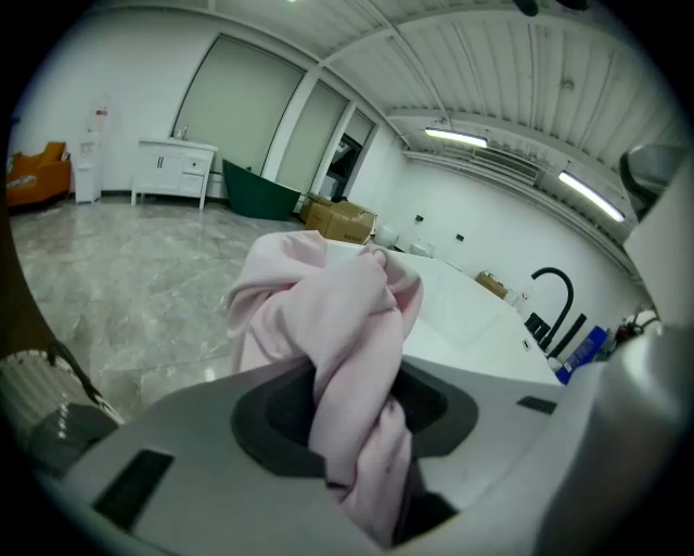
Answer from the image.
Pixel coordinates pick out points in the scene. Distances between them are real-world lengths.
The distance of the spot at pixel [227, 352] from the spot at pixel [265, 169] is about 278.2 centimetres.
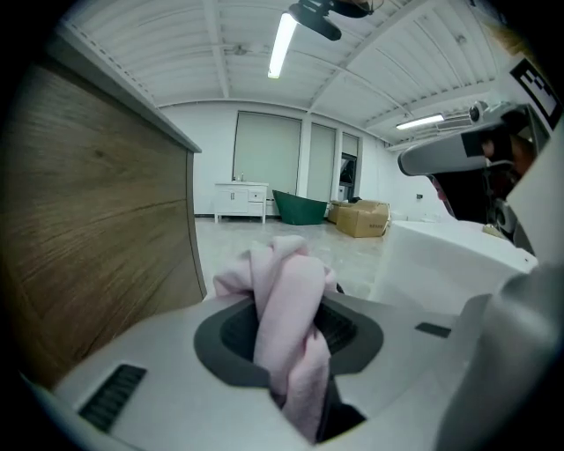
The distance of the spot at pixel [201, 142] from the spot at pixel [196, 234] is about 212.7 centimetres.
